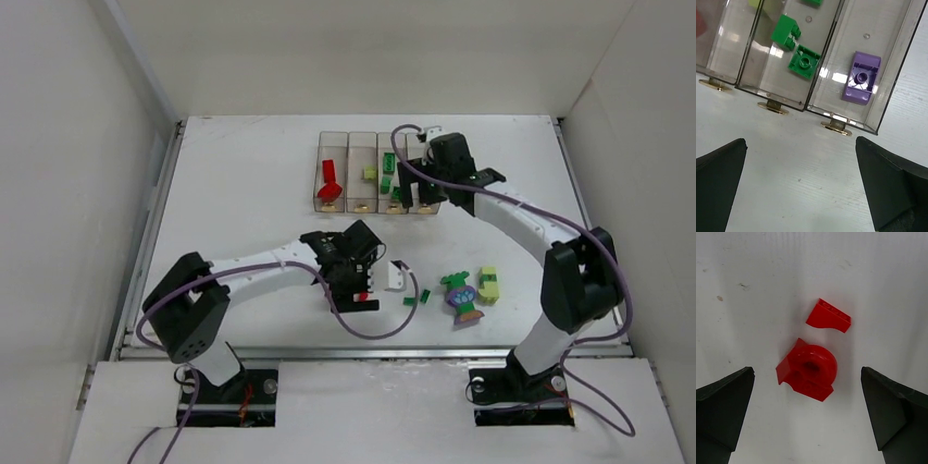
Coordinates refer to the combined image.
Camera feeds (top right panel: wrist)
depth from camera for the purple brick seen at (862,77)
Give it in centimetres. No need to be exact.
Approx. 23 cm

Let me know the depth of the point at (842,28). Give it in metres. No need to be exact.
Approx. 0.25 m

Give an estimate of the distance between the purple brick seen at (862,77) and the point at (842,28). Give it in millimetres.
Approx. 71 mm

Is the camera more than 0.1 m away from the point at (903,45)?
Yes

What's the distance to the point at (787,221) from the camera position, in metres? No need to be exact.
Approx. 0.28 m

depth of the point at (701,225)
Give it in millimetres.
Approx. 87 mm

